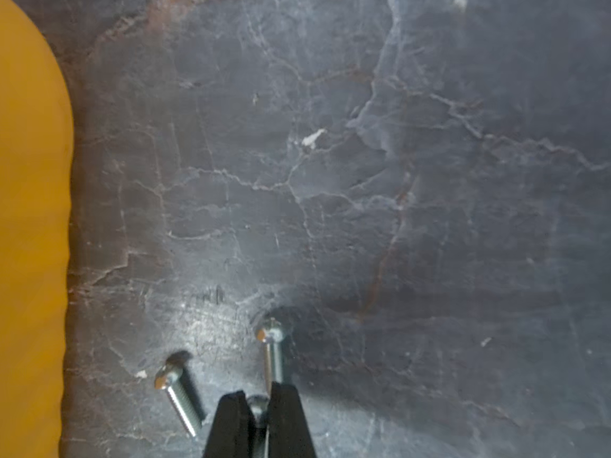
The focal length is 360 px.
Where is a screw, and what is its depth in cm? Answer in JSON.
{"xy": [166, 379], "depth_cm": 11.4}
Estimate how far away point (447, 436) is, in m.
0.107
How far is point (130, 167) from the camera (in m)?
0.113
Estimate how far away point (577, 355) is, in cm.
9.7
